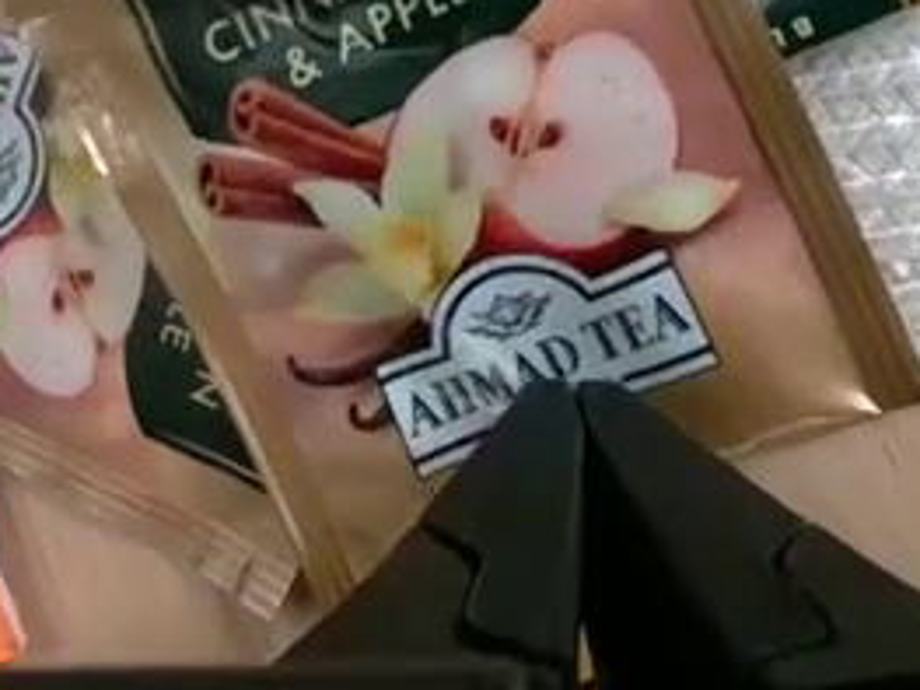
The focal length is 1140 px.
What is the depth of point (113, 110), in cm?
12.5
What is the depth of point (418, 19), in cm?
11.4
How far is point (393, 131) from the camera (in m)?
0.115
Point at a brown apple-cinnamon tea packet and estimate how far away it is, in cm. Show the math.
Position in the image: (480, 141)
Edge pixels: (208, 258), (749, 2)
Size in the image = √((749 − 208)² + (258 − 2)²) = 599 px
Physical size ≈ 6.1 cm
Depth = focal length × physical size / size in the image = 1140 × 6.1 / 599 = 11.6 cm
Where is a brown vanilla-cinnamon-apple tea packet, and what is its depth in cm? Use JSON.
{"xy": [8, 327], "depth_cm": 13.5}
